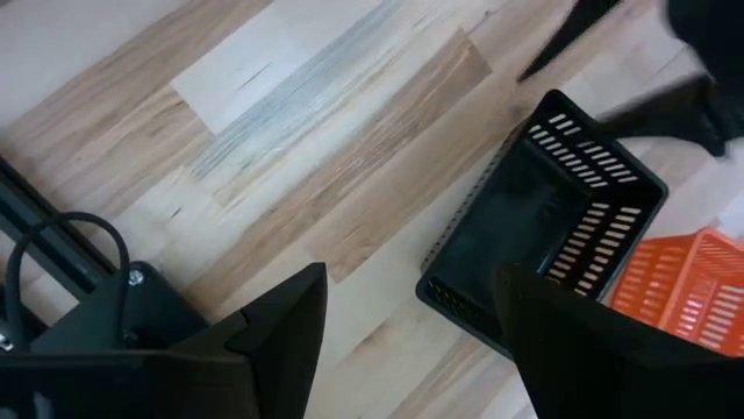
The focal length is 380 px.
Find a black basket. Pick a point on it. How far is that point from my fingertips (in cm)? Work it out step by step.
Where the fingertips would meet: at (410, 279), depth ≈ 11.0 cm
Black basket: at (556, 213), depth ≈ 29.9 cm
Ahead = object depth − fingertip depth = 29.9 − 11.0 = 18.9 cm
Right of the fingertips ≈ 13.4 cm
Down from the fingertips ≈ -1.9 cm
Total distance = √(ahead² + right² + down²) = √(18.9² + 13.4² + (-1.9)²) = 23.2 cm
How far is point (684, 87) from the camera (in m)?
0.19
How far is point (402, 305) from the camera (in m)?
0.28
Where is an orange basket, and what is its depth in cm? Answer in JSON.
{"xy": [686, 310], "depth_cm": 32.9}
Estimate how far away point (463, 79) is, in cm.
28.0
